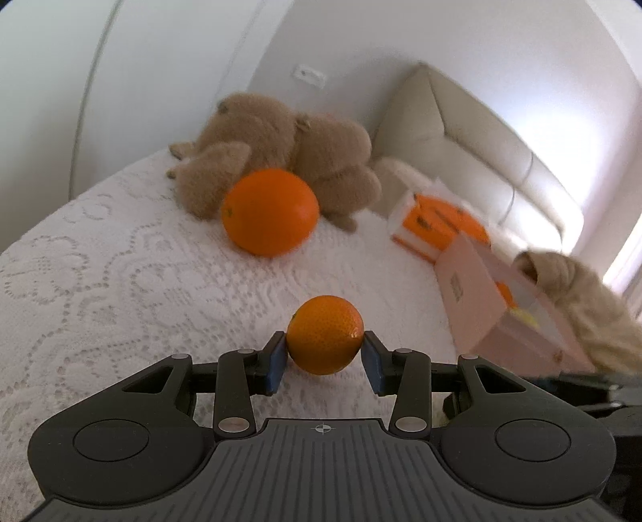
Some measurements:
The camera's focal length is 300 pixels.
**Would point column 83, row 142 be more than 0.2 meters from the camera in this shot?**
yes

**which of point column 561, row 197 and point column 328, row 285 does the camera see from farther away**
point column 561, row 197

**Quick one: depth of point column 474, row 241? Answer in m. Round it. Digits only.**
0.39

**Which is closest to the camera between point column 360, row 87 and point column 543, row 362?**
point column 543, row 362

